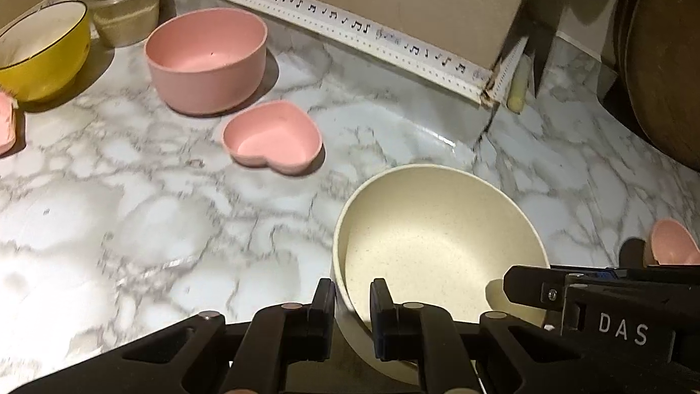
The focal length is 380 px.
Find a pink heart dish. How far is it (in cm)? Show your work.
Position in the image: (273, 134)
Edges: (223, 125), (323, 145)
Apparent span = sqrt((323 - 223)**2 + (145 - 125)**2) = 102 px
Real span ~ 7.9 cm
Depth = focal length * real span / apparent span = 380 * 7.9 / 102 = 29.4 cm
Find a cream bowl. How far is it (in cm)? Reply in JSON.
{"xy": [432, 245], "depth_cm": 20.5}
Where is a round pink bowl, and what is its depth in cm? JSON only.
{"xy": [208, 58], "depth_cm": 34.4}
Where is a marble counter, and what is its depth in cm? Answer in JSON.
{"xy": [104, 214], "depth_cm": 23.7}
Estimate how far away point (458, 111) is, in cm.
30.4
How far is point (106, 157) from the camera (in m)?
0.267
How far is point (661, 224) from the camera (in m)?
0.235
